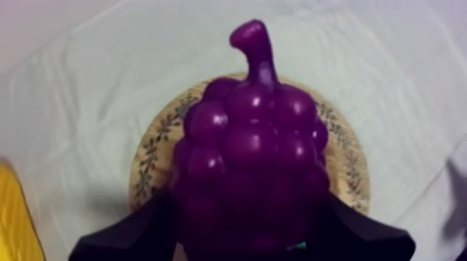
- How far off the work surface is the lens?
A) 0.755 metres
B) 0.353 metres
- B
